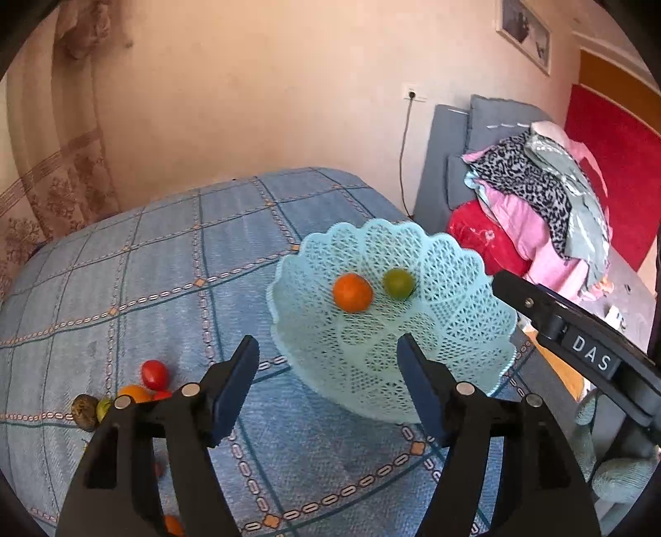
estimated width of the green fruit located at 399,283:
37 mm.
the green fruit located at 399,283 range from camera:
249 mm.
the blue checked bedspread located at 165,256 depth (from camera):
300 mm.
